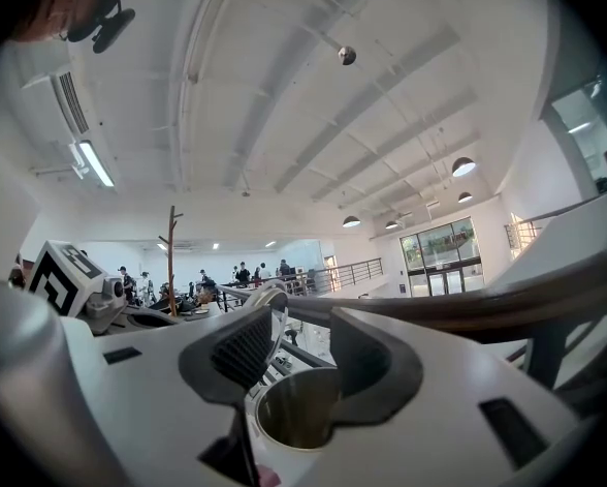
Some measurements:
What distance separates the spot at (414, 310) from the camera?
The spot at (414, 310) sits about 22.6 cm away.
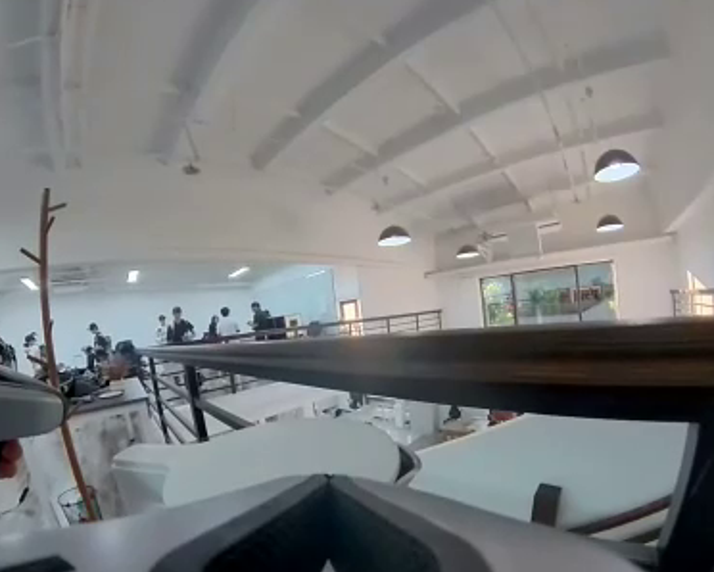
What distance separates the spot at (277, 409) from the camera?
The spot at (277, 409) sits about 395.3 cm away.
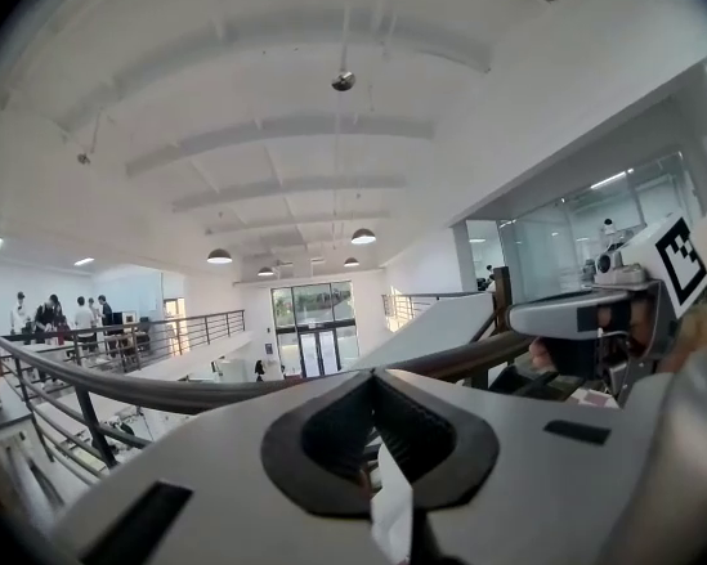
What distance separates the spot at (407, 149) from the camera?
The spot at (407, 149) sits about 311.9 cm away.
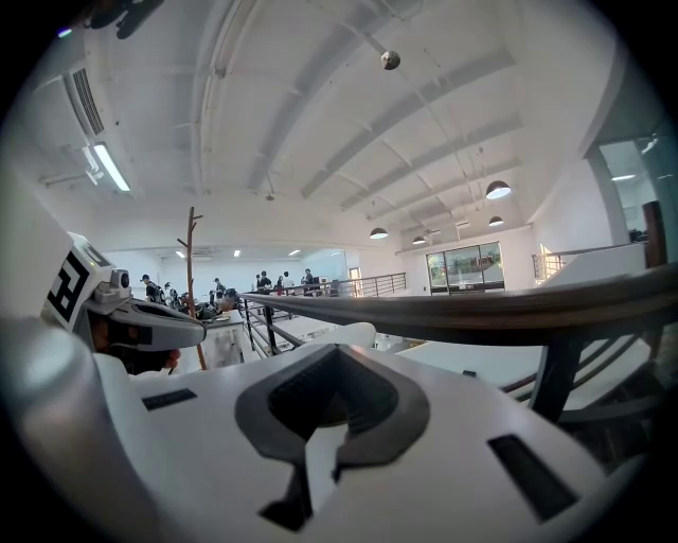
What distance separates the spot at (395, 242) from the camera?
The spot at (395, 242) sits about 619.6 cm away.
